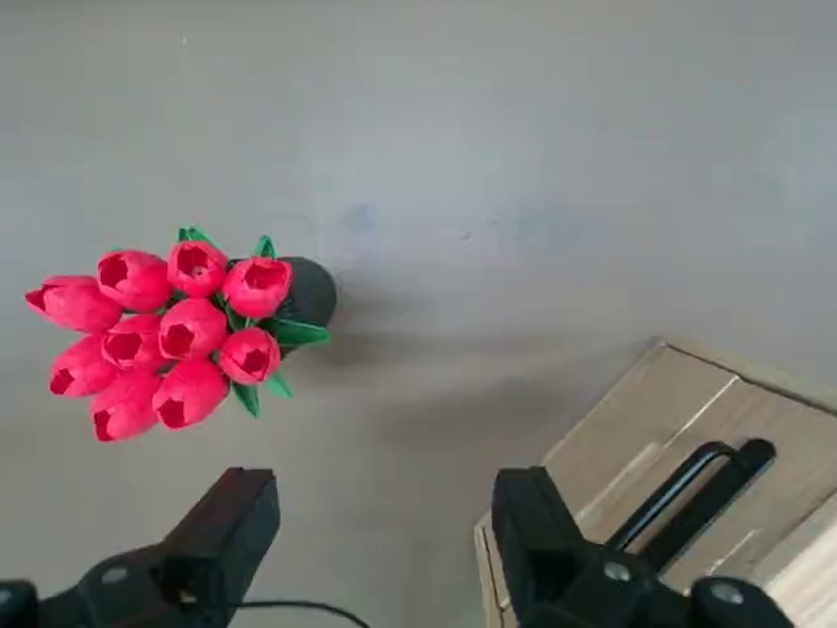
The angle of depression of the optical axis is 83°.
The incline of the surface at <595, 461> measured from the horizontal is 90°.
